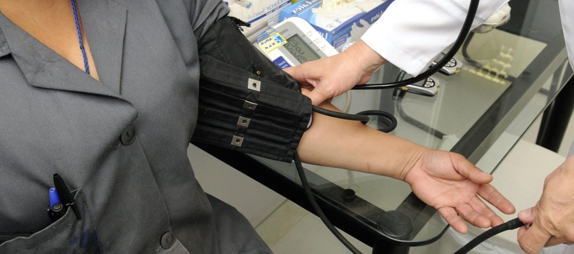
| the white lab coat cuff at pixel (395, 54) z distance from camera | 106.4 centimetres |
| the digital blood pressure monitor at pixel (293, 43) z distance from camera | 127.2 centimetres |
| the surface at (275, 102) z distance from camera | 102.5 centimetres |
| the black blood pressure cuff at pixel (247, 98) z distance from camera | 101.5 centimetres |
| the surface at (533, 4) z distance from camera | 145.5 centimetres |
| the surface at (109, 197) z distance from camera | 87.0 centimetres |
